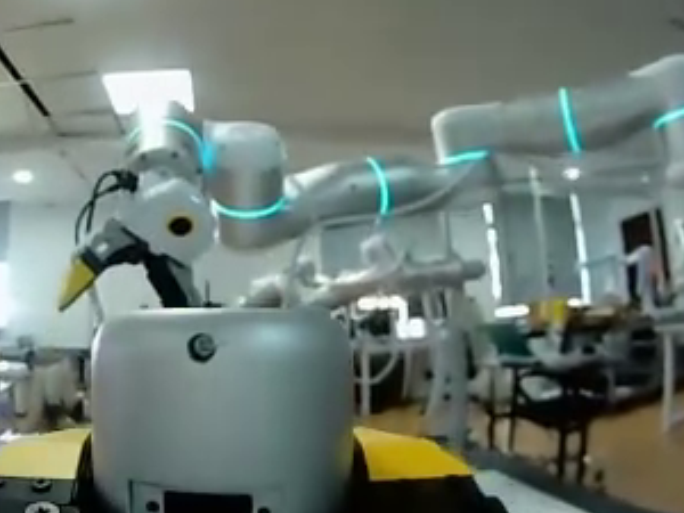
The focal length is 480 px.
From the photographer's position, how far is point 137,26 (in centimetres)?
229.1

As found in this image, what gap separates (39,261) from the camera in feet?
14.120

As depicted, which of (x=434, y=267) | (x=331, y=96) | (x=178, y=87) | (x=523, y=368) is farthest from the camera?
(x=331, y=96)

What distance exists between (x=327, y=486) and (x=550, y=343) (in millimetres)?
4665

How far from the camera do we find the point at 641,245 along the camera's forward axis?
517.7cm

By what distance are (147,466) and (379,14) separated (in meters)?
2.845

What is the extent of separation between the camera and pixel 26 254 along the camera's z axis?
424.9cm

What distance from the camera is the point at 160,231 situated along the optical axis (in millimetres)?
448

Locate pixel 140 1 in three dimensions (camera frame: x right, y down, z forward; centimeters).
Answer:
(-99.0, -133.3, 208.7)

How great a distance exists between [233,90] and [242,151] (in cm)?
288.2

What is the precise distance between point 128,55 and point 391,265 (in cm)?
213.8

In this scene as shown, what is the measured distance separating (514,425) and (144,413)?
9.201 ft

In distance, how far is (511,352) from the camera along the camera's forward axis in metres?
2.424

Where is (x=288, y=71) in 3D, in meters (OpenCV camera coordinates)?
(-0.326, -1.235, 3.062)

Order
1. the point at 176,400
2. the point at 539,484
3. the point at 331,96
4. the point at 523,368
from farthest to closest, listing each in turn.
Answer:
the point at 331,96 → the point at 523,368 → the point at 539,484 → the point at 176,400

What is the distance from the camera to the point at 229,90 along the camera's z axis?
3203 millimetres

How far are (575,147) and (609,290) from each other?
15.567 feet

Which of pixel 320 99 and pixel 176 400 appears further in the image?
pixel 320 99

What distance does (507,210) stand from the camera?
5800 mm

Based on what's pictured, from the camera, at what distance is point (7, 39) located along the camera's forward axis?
2.074 meters

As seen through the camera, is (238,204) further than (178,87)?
No

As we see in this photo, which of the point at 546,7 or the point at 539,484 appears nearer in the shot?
the point at 539,484

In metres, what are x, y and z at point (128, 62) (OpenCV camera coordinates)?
(-1.297, -1.226, 2.639)
